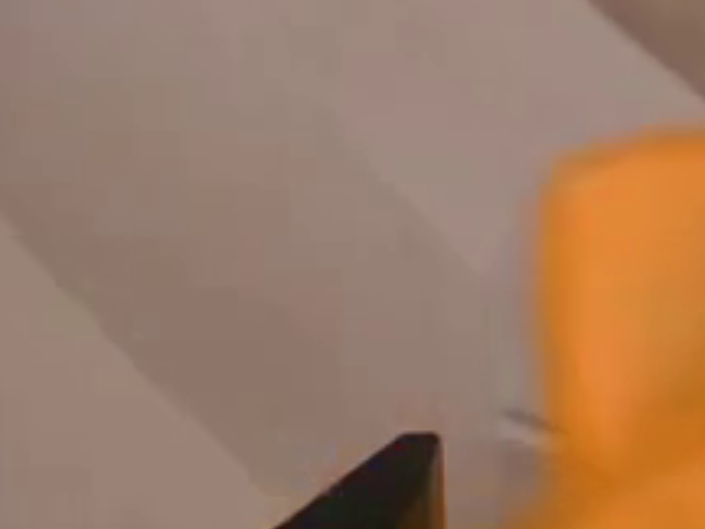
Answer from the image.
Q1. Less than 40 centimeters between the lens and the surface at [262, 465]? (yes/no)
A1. yes

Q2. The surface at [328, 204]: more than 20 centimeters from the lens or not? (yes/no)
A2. no

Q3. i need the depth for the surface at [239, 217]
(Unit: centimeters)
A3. about 17.5 centimeters

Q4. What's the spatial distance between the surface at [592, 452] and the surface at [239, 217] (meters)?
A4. about 0.068 meters

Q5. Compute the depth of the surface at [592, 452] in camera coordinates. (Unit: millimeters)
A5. about 148 millimeters

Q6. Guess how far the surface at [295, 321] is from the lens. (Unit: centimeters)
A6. about 16.9 centimeters

